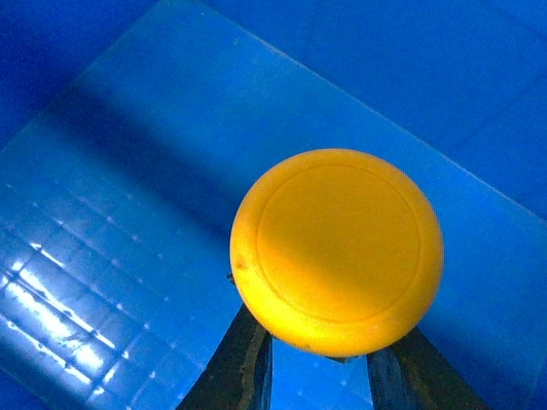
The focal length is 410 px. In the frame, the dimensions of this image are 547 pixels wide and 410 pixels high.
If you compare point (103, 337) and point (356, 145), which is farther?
point (356, 145)

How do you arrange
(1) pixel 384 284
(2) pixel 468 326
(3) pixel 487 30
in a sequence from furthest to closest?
(2) pixel 468 326 → (3) pixel 487 30 → (1) pixel 384 284

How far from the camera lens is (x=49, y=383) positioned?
24.5 cm

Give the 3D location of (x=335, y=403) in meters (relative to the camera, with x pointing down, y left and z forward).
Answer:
(0.127, -0.040, 0.261)

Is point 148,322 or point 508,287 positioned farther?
point 508,287

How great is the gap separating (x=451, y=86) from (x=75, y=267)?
0.886 ft

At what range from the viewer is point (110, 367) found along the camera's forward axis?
0.252m

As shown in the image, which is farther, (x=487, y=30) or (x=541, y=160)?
(x=541, y=160)

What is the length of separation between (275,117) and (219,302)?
0.145m

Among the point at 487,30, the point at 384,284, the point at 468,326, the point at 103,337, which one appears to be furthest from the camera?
the point at 468,326

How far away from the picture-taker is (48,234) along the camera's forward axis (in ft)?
0.895

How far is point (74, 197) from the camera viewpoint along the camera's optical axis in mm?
283

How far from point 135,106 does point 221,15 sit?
0.346 ft

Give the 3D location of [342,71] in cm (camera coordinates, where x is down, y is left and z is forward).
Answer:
(-10.1, -5.3, 31.1)

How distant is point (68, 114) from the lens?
0.301 metres

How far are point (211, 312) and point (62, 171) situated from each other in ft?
0.471

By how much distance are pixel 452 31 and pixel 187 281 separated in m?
0.223

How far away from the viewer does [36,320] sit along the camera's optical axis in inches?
10.04

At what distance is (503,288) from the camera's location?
29.5 cm

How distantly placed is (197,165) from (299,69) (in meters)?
0.115

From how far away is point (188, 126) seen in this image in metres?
0.310

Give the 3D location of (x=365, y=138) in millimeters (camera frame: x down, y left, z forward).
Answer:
(-52, -72, 319)

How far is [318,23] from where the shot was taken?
0.933ft
